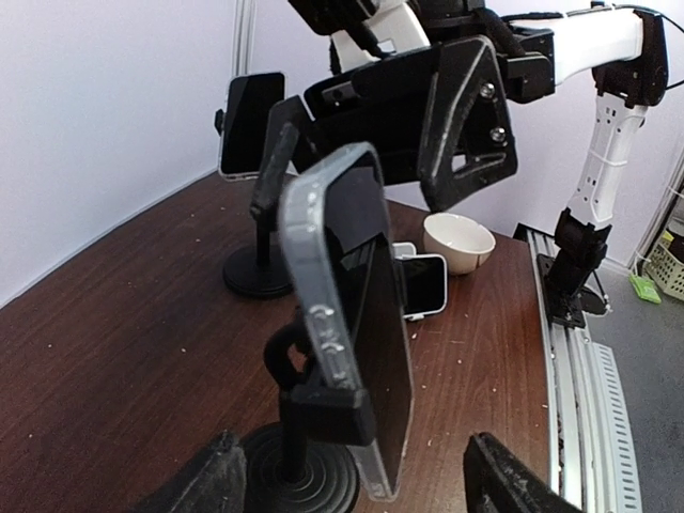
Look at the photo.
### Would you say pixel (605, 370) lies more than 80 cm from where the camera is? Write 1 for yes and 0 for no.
0

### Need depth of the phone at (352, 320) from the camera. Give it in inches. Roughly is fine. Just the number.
4

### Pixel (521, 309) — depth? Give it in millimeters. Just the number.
505

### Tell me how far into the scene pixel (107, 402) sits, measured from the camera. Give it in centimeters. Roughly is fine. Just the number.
29

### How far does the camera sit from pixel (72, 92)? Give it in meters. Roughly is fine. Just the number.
0.38

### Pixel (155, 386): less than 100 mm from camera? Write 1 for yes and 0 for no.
0

